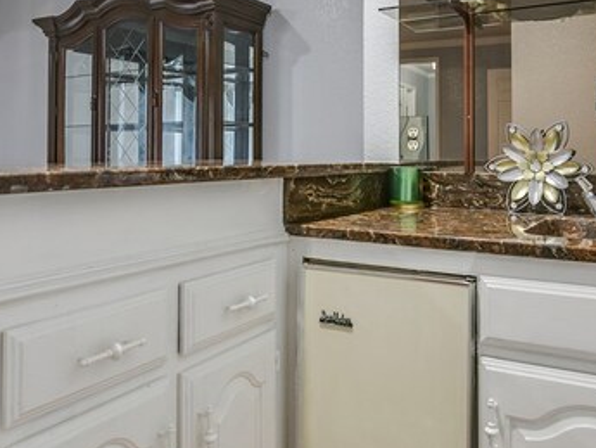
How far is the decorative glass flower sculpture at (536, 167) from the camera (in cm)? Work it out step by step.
Edges: (485, 166), (588, 166)
Physical size ~ 28.3 cm
Apparent size = 588 - 485 = 103 px
Focal length ~ 580 px
Distance = focal length * physical size / apparent size = 580 * 28.3 / 103 = 159.4 cm
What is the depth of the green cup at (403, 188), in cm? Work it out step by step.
Edges: (405, 165), (405, 206)
Physical size ~ 12.5 cm
Apparent size = 206 - 165 = 41 px
Distance = focal length * physical size / apparent size = 580 * 12.5 / 41 = 176.8 cm
